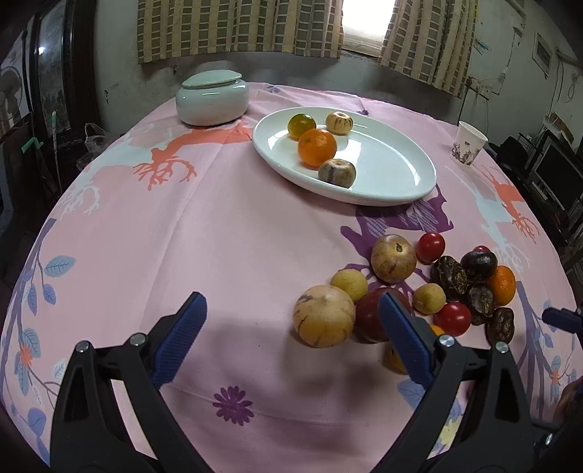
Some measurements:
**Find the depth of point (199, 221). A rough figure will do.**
Approximately 20 centimeters

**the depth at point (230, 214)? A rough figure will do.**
Approximately 21 centimeters

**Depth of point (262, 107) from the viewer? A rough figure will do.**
Approximately 39 centimeters

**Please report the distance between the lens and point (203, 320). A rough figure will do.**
Approximately 11 centimeters

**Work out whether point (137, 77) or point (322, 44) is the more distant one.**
Point (137, 77)

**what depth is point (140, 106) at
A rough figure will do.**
Approximately 86 centimeters

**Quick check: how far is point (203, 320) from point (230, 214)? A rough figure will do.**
Approximately 12 centimeters

